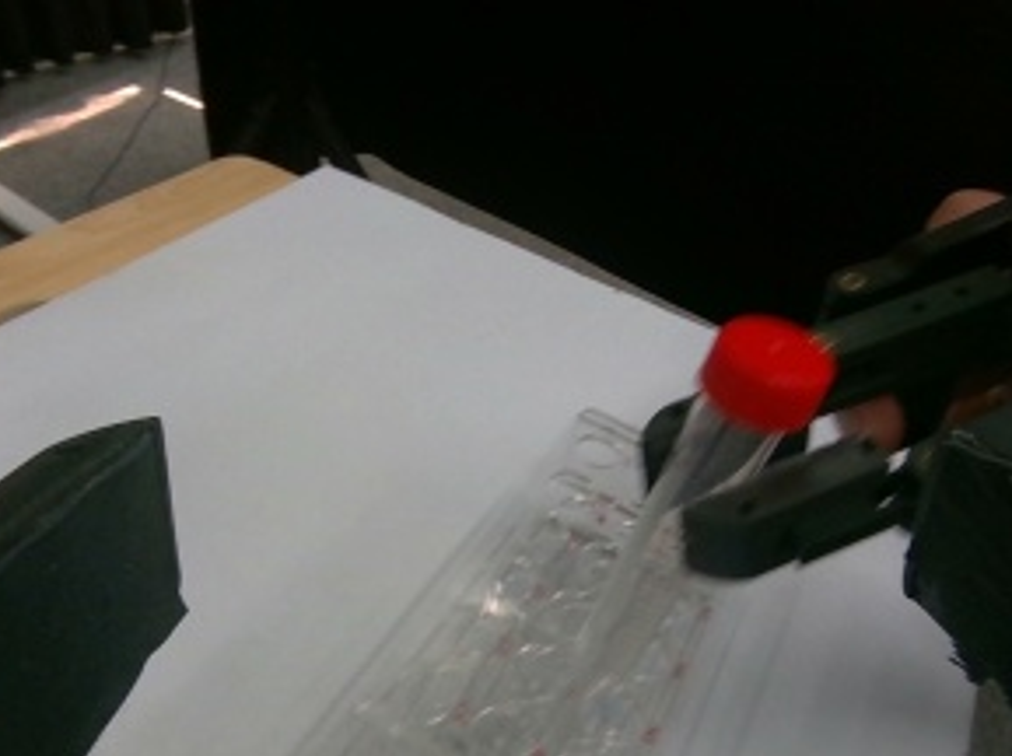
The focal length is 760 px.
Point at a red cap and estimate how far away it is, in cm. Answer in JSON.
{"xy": [772, 365], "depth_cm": 13.1}
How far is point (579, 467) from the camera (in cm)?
29.0
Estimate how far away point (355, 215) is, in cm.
54.0
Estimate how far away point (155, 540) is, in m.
0.083
